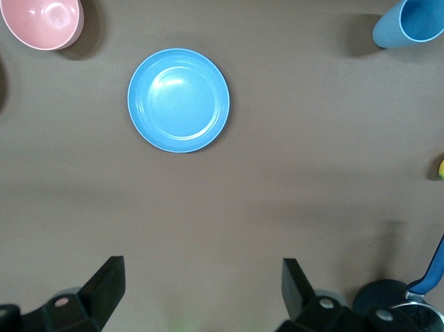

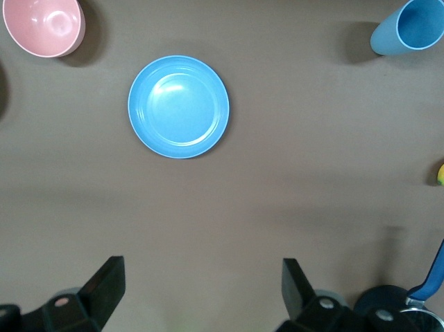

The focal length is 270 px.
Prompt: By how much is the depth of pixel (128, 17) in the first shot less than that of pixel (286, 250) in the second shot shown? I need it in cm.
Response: 9.9

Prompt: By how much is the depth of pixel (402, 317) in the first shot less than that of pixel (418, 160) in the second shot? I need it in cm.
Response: 46.6

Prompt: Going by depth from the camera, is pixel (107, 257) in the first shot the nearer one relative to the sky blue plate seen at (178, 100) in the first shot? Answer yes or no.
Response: No.

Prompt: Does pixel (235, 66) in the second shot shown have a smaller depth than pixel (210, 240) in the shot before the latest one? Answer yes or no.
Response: Yes.

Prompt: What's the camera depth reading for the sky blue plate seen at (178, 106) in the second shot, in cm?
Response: 54.1

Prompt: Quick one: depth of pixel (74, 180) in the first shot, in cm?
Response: 58.6

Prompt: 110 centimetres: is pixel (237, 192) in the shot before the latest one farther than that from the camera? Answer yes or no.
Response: No.

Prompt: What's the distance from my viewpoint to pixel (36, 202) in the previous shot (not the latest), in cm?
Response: 60.0

